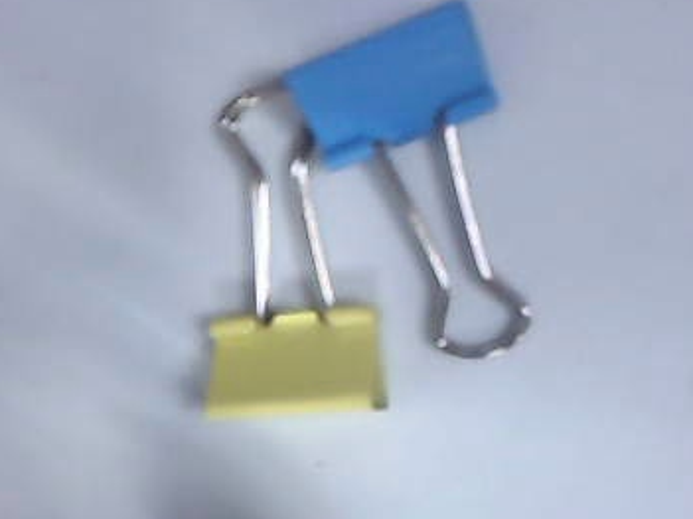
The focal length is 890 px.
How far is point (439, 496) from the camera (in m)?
0.135
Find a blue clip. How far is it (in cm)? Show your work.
Pixel: (407, 79)
Edges: (308, 125), (480, 51)
Size in the image = √((480 − 308)² + (125 − 51)²) = 187 px
True size ≈ 2.5 cm
Depth = focal length × true size ÷ size in the image = 890 × 2.5 ÷ 187 = 11.9 cm
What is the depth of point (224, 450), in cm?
14.2
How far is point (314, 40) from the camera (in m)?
0.128
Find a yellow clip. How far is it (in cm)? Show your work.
Pixel: (299, 364)
Edges: (211, 366), (379, 356)
Size in the image = √((379 − 211)² + (366 − 356)²) = 168 px
True size ≈ 2.5 cm
Depth = focal length × true size ÷ size in the image = 890 × 2.5 ÷ 168 = 13.2 cm
